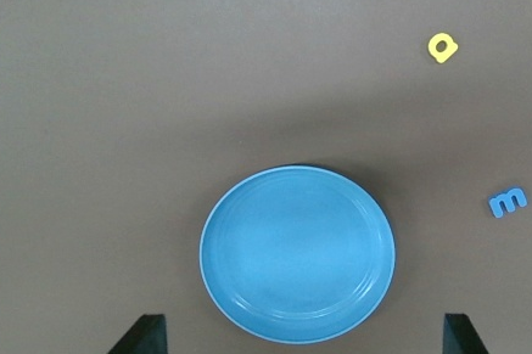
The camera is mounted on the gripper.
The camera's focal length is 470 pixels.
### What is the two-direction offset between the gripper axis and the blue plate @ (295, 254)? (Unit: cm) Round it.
Left: 3 cm, then down: 8 cm

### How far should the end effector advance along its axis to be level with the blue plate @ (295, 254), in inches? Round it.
13 in

